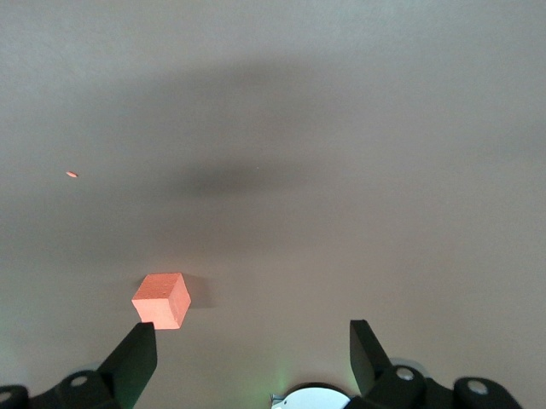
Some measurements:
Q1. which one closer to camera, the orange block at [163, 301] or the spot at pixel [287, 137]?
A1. The spot at pixel [287, 137]

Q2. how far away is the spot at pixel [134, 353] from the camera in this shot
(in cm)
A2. 13cm

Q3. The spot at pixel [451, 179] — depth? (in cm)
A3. 42cm

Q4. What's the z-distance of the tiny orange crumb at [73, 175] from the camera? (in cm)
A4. 47cm

